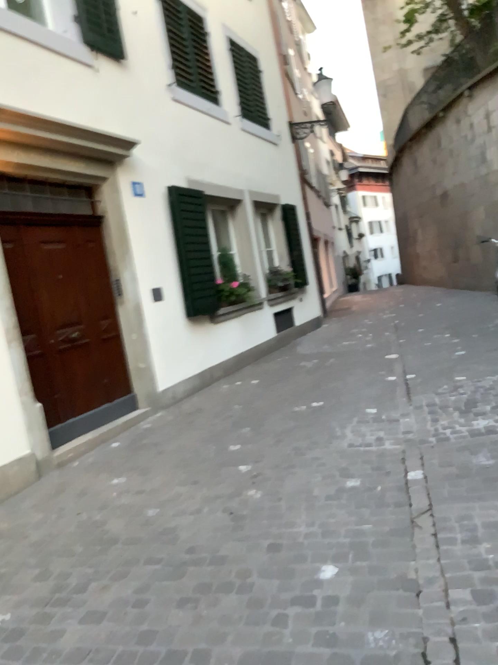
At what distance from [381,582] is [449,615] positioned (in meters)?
0.31

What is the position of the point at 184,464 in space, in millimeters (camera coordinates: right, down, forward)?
(-455, 997, 3971)

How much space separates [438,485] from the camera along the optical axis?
3102mm

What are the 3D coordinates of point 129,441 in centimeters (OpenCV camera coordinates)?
(-98, 97, 462)

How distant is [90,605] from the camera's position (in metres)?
2.41

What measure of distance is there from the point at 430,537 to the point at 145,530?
1.49 metres

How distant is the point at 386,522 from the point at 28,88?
13.5 ft

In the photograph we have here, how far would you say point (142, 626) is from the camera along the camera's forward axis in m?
2.23

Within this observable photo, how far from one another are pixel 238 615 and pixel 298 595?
0.85 ft

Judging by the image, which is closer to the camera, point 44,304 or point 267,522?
point 267,522

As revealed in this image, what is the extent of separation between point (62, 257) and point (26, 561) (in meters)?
2.73

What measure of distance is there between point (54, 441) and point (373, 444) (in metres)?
2.58

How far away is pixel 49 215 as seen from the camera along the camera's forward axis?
477cm

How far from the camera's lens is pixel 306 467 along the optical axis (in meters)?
3.66

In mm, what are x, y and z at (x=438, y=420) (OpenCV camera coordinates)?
(1419, 710, 4137)

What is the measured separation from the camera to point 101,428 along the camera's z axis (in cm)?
499

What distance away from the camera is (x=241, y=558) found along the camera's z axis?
8.59 feet

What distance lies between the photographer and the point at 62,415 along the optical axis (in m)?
4.75

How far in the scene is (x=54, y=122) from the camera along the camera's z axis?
14.6 ft
